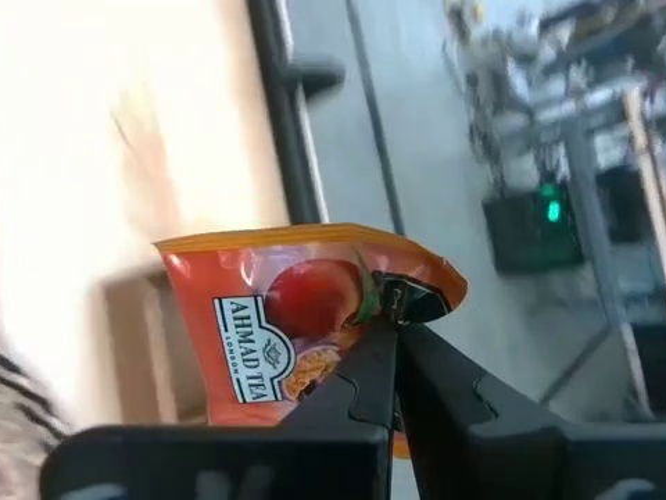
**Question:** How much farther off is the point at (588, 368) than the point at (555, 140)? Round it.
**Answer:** Roughly 24 inches.

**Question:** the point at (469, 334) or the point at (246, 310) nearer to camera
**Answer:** The point at (246, 310).

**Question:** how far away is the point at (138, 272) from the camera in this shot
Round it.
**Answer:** Roughly 11 inches.

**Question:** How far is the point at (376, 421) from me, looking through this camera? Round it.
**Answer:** Roughly 2 inches.

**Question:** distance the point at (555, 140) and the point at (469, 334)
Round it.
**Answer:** Roughly 53 inches.

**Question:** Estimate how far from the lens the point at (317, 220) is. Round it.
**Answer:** Roughly 15 inches.

